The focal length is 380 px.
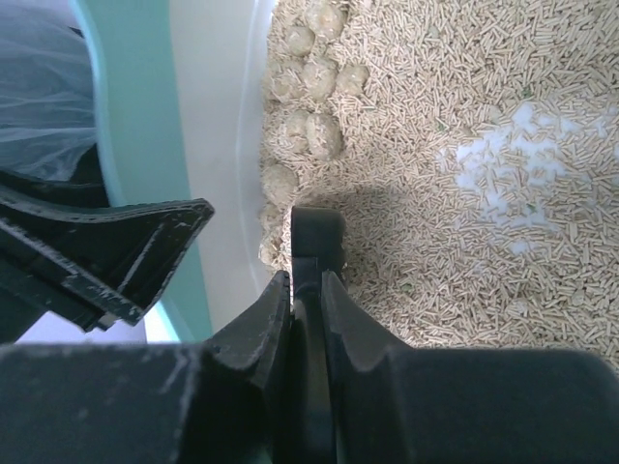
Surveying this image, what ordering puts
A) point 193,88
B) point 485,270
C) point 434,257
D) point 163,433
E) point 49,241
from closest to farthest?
point 163,433, point 49,241, point 485,270, point 434,257, point 193,88

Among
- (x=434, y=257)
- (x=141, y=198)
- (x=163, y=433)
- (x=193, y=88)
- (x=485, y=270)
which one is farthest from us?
(x=193, y=88)

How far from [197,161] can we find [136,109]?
0.199ft

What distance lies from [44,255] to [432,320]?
8.32 inches

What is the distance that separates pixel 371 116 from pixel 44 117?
22.0 centimetres

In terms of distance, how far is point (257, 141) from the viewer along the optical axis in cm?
33.1

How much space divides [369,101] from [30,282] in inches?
8.39

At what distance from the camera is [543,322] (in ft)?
0.622

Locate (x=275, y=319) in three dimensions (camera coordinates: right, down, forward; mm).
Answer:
(-9, 21, 95)

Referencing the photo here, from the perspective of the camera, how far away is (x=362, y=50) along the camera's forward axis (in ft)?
0.799

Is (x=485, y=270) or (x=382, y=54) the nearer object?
(x=485, y=270)

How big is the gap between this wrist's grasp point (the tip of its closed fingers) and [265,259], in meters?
0.184

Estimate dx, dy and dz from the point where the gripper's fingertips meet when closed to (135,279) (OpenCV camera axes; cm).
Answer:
(-9.5, 0.7, 5.7)

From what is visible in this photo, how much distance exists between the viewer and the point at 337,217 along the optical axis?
0.191 metres

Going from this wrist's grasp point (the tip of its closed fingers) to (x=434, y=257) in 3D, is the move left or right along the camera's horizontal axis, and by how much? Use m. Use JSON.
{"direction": "right", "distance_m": 0.077}

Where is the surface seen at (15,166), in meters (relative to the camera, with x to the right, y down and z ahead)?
(-0.192, -0.044, 0.242)

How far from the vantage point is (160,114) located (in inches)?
10.84

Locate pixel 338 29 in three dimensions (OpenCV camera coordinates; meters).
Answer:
(0.018, -0.140, 0.254)

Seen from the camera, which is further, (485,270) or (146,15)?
(146,15)

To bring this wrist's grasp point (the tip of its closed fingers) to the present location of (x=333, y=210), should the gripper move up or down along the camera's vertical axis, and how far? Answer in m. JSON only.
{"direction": "up", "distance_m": 0.030}

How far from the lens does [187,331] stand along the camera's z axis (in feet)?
0.862

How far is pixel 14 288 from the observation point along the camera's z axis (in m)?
0.177

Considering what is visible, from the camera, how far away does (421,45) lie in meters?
0.212

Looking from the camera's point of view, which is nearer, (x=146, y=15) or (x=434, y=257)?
(x=434, y=257)

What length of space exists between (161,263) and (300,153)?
13.6 centimetres

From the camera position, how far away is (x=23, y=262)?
173mm
